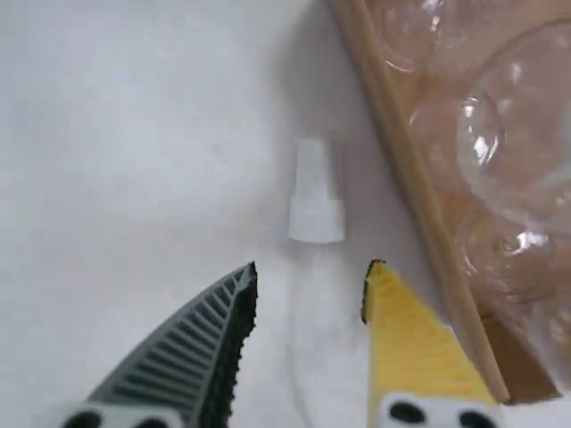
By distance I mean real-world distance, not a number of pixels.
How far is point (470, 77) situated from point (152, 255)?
0.512 feet

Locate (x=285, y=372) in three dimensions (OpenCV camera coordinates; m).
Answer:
(-0.001, 0.073, 0.189)

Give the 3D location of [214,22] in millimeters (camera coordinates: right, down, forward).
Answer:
(-31, -83, 173)

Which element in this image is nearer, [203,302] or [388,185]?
[203,302]

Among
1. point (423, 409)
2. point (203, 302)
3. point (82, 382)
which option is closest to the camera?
point (423, 409)

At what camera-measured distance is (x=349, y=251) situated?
0.582 feet

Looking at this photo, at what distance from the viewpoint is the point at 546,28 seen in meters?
0.150

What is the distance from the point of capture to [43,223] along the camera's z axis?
7.72 inches

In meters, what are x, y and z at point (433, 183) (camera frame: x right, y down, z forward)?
(0.058, -0.013, 0.161)

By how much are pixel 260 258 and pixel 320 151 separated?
2.18 inches

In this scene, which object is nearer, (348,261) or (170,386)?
(170,386)

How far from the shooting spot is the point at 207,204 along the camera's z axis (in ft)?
0.602

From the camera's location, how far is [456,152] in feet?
0.519

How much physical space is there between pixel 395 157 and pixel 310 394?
116 millimetres

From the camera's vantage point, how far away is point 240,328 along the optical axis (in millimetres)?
114

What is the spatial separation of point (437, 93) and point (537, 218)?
0.206 feet

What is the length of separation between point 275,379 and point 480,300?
9.8 centimetres

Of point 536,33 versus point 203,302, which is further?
point 536,33

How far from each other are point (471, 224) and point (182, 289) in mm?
130

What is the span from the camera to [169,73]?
0.179 m

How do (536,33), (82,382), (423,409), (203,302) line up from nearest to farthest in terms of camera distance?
(423,409), (203,302), (536,33), (82,382)

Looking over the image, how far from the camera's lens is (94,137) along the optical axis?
7.37 inches

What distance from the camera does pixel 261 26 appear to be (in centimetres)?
17.1
